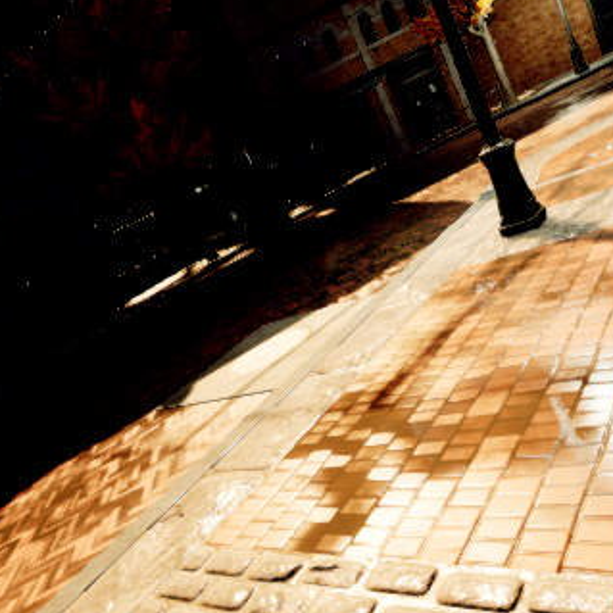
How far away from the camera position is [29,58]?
1814cm

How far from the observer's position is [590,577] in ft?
6.17

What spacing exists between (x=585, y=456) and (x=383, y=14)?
993 inches

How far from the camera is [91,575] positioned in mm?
3525

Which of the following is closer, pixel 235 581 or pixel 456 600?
pixel 456 600

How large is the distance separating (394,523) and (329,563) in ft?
1.12

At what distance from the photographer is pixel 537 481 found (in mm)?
2477

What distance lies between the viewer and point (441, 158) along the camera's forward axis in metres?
18.4

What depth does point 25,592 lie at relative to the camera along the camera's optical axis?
4099 millimetres

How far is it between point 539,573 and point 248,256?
16562 mm

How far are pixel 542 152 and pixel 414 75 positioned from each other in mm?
16166

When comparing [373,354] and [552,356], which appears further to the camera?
[373,354]

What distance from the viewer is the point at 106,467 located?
5833 millimetres

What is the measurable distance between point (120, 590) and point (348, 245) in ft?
28.8

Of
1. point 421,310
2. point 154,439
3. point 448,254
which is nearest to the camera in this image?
point 421,310

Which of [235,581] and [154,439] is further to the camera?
[154,439]

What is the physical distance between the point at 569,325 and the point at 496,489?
1531 mm

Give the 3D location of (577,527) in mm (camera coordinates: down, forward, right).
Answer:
(810, 2149, 987)

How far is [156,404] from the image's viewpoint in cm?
718

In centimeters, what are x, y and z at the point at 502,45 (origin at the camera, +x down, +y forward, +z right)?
(-994, 2435, 759)

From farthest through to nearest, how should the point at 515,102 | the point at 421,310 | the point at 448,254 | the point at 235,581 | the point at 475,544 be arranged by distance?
the point at 515,102, the point at 448,254, the point at 421,310, the point at 235,581, the point at 475,544

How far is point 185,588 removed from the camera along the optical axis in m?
2.94

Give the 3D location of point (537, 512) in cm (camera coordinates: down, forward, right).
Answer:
(81, 232, 90)
